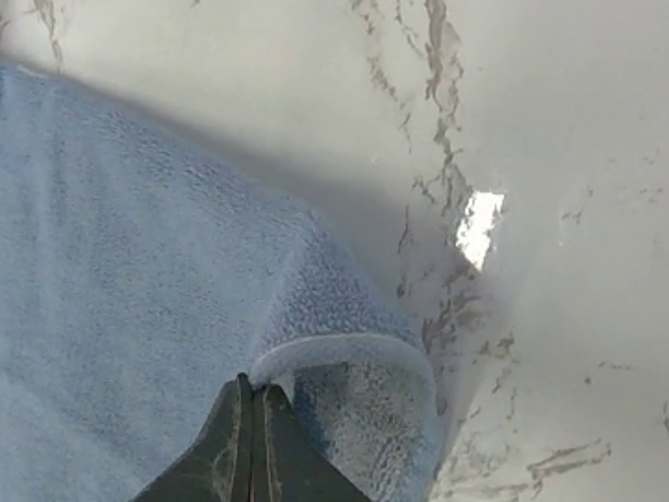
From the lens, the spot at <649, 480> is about 15.2 centimeters away.
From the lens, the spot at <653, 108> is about 14.9 centimeters away.
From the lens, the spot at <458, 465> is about 17.4 centimeters away.
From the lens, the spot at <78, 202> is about 23.0 centimeters away.
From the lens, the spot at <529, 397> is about 16.4 centimeters away.
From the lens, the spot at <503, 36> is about 16.3 centimeters away.
